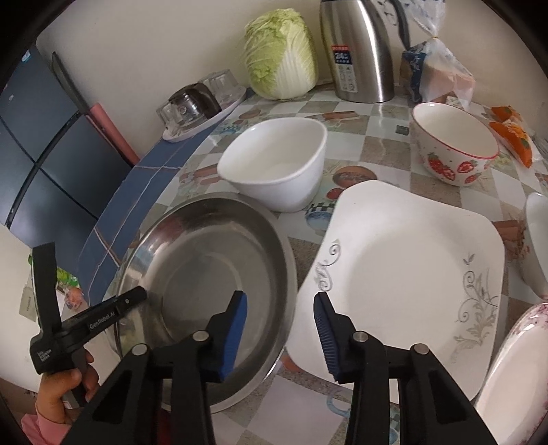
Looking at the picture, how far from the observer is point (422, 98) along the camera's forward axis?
0.745 feet

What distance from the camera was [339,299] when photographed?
6.20 inches

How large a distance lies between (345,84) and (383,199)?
28.3 centimetres

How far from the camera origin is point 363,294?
15.5cm

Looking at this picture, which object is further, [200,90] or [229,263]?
[200,90]

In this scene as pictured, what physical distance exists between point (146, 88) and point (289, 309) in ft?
3.391

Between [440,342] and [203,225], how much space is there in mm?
274

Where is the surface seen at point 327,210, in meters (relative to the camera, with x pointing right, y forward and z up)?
(0.051, 0.213, 0.032)

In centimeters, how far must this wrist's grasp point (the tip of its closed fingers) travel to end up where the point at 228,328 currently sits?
5.0

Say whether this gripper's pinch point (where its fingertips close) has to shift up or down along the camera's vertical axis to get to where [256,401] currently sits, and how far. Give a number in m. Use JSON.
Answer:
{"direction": "down", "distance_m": 0.099}

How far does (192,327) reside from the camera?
19.2 centimetres

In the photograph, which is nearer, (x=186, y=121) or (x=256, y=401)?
(x=256, y=401)

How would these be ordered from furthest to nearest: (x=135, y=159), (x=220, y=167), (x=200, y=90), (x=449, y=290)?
(x=135, y=159)
(x=200, y=90)
(x=220, y=167)
(x=449, y=290)

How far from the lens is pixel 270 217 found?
0.188 m

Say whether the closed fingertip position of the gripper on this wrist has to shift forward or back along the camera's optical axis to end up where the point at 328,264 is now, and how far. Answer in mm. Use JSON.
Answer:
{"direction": "forward", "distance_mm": 35}

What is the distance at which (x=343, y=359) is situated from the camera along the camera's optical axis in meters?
0.062

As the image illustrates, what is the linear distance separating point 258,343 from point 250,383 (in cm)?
4.7

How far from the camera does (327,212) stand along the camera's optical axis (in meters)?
0.212

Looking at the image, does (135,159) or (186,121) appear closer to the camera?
(186,121)

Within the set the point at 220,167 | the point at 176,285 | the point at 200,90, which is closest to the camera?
the point at 220,167

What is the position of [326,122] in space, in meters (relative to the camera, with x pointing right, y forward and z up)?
(0.079, 0.295, 0.192)

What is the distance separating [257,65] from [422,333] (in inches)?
18.10

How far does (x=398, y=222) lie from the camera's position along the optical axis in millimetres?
167

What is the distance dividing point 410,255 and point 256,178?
20.0 centimetres

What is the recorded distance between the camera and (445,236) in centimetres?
14.4

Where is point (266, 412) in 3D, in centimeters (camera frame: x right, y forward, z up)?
(-0.9, 13.2, -14.2)

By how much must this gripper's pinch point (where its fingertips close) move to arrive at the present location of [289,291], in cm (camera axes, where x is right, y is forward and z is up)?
(0.7, 1.8, 0.0)
